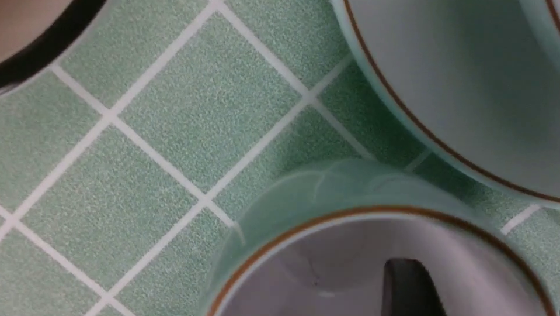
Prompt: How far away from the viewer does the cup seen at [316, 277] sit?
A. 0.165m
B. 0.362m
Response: A

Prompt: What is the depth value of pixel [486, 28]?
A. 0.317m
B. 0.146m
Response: B

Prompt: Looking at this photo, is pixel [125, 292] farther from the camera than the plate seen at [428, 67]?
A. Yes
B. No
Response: A

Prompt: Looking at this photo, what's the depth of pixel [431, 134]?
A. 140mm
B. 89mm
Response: A

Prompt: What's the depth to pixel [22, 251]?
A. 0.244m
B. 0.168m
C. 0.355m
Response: B

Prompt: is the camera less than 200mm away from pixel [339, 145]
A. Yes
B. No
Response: A

